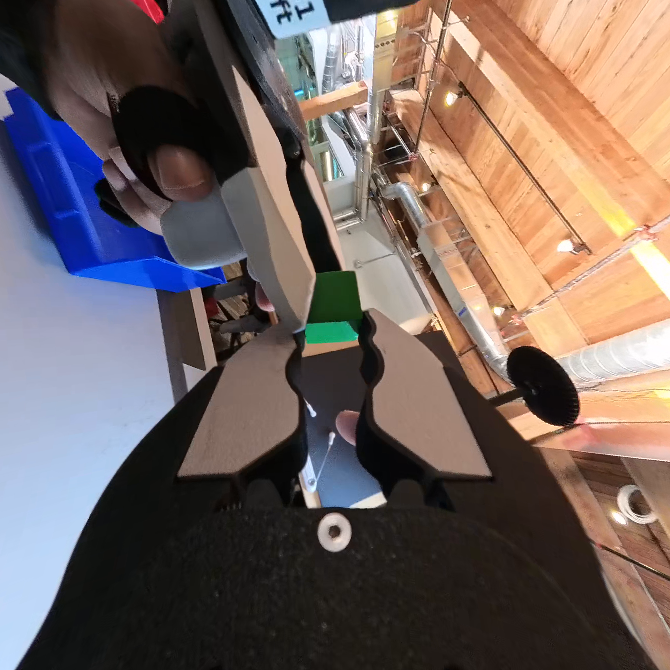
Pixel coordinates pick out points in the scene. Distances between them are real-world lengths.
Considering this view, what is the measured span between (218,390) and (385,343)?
2.33 inches

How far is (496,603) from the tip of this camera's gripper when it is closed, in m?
0.116

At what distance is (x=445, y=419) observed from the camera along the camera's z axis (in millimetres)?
75

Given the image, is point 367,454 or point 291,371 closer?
point 367,454

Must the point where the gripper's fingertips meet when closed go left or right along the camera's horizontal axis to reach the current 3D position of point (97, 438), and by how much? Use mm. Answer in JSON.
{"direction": "left", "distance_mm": 249}

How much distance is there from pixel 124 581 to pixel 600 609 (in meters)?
0.075

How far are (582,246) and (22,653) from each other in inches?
134.89

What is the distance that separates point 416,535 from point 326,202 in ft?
0.528

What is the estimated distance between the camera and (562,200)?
257.6 cm

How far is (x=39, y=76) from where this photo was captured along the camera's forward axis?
125mm

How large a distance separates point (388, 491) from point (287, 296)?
68mm

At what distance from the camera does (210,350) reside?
661mm

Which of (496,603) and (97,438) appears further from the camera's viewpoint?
(97,438)

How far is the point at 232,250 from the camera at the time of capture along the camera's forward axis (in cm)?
10.8

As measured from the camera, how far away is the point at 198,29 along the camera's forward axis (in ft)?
0.272

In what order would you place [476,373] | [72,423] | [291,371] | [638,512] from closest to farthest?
[291,371] < [72,423] < [638,512] < [476,373]

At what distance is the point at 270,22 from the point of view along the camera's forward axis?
0.139m

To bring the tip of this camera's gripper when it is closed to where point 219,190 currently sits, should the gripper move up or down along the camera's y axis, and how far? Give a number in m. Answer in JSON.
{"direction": "up", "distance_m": 0.045}

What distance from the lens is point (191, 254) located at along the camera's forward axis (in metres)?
0.114

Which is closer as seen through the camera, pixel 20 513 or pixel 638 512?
pixel 20 513

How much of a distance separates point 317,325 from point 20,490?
0.284m

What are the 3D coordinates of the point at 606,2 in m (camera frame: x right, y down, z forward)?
(1.788, -2.190, 1.852)

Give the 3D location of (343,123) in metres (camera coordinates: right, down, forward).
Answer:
(0.142, -3.498, 4.653)

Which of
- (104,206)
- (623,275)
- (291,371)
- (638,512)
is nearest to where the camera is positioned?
(291,371)

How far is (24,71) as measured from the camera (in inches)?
4.87

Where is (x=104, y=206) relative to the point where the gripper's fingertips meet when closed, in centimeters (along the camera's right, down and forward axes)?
(-12.5, -6.1, 0.9)

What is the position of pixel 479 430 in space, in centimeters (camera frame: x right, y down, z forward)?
(3.7, 2.4, 7.2)
